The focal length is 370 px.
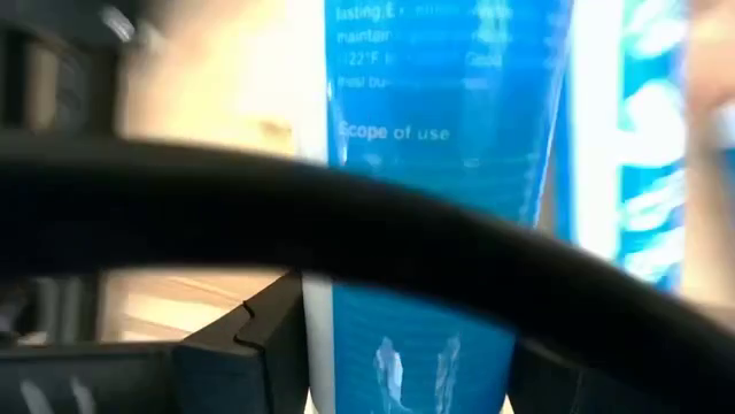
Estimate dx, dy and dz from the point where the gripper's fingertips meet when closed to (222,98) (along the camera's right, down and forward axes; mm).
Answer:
(-92, -81, 94)

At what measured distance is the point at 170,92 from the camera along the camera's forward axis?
20.5 centimetres

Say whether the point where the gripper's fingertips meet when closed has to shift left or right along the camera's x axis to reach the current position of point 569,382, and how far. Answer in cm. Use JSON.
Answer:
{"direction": "right", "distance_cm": 2.5}

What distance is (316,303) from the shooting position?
0.077 meters

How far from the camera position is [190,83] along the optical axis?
8.00 inches

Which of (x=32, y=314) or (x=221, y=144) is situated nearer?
(x=221, y=144)

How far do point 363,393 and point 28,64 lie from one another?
252mm

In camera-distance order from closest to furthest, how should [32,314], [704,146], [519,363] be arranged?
[519,363]
[704,146]
[32,314]

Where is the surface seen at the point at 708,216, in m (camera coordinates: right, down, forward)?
(0.176, 0.003, 0.192)

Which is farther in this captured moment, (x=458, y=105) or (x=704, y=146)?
(x=704, y=146)

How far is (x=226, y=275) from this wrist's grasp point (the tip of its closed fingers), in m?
0.155

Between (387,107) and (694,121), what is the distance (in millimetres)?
204

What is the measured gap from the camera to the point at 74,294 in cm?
23.0

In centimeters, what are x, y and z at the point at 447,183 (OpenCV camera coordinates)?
(1.3, -0.5, 6.5)

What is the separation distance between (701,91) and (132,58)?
11.67 inches

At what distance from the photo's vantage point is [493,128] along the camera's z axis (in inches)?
2.45

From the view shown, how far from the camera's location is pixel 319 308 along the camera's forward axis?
0.252 feet

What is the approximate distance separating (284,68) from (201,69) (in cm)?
4.6

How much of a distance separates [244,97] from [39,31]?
0.112m

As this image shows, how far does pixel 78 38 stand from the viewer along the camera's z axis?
19.6 cm

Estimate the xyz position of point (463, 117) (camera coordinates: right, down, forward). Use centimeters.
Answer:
(1.5, -1.5, 6.1)

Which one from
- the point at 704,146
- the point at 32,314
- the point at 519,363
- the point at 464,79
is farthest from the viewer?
the point at 32,314

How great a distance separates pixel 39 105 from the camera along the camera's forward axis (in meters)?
0.205

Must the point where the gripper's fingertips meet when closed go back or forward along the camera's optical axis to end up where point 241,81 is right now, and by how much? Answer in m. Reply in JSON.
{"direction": "forward", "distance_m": 0.091}

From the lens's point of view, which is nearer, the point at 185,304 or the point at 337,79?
the point at 337,79

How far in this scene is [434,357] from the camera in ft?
0.241
